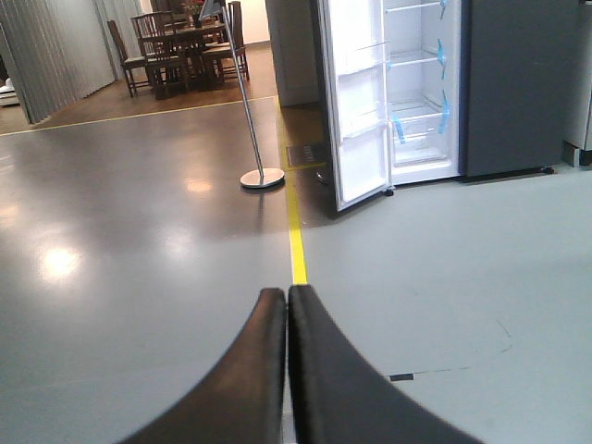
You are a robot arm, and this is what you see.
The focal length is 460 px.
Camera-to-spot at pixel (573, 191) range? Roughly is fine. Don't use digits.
Two hundred three centimetres.
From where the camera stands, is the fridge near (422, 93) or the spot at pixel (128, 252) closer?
The spot at pixel (128, 252).
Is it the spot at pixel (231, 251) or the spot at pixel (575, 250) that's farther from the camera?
The spot at pixel (231, 251).
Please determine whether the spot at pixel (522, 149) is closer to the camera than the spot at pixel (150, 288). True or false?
False.
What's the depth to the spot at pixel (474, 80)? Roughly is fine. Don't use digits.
Two hundred seven centimetres.
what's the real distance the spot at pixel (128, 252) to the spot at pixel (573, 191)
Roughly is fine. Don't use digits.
Two hundred three centimetres.
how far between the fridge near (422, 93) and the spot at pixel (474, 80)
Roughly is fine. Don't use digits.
Fifty-three centimetres.
